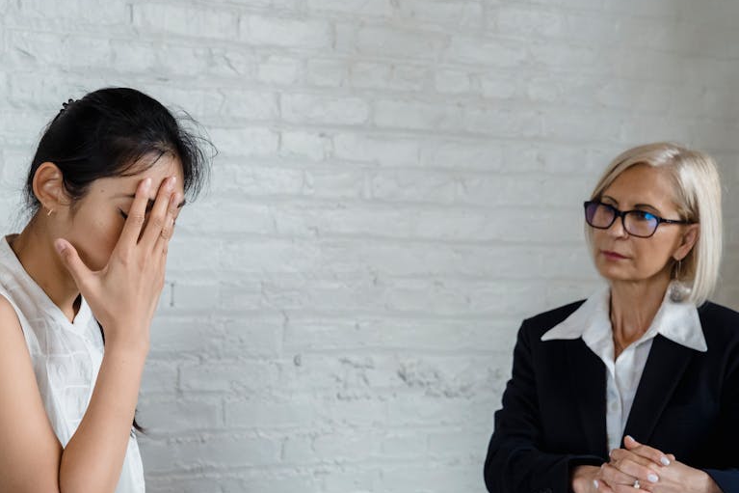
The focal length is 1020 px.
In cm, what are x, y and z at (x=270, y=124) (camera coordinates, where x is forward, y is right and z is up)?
(255, -25, 30)

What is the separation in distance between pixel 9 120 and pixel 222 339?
72 cm

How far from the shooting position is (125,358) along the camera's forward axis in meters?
1.40

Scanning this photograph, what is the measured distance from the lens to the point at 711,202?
2.18m

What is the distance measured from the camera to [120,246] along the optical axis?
1.46 m

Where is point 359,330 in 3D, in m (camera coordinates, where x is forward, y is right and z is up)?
(2.66, -0.03, -0.22)

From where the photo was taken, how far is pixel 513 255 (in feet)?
9.27

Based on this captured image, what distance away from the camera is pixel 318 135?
2.60 m

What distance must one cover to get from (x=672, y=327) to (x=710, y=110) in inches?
49.2

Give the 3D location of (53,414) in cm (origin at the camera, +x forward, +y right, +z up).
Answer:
(144, -45, -24)

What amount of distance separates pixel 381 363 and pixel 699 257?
2.96 feet

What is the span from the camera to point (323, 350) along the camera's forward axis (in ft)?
8.60

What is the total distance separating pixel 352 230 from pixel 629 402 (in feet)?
2.95

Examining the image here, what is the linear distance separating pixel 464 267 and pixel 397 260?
0.66 ft

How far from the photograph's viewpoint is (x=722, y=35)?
121 inches

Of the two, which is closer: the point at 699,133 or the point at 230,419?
the point at 230,419

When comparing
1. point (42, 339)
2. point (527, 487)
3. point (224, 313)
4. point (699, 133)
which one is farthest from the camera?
point (699, 133)

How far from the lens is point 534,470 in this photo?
188 cm

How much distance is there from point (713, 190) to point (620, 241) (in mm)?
258

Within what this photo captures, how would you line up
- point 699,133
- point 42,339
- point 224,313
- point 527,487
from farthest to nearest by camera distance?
point 699,133, point 224,313, point 527,487, point 42,339

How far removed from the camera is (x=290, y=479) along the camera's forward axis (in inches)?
102

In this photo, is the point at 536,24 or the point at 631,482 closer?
the point at 631,482

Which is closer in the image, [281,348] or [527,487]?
[527,487]
